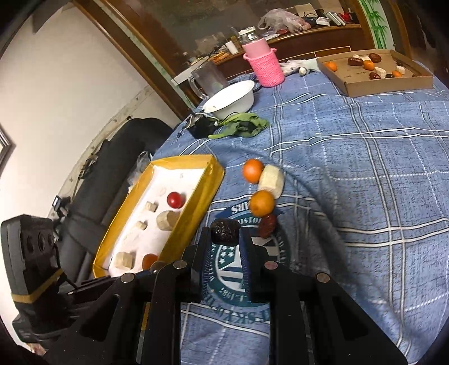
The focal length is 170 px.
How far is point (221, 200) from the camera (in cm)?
26.8
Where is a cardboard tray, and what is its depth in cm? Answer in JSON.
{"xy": [350, 85], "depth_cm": 21.5}
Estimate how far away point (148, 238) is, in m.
0.308
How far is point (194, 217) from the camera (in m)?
0.250
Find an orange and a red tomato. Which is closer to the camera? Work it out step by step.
Orange: pixel (262, 200), depth ≈ 19.6 cm
Red tomato: pixel (175, 199), depth ≈ 29.8 cm
Compare the depths: 19.6 < 29.8
Closer to the camera: orange
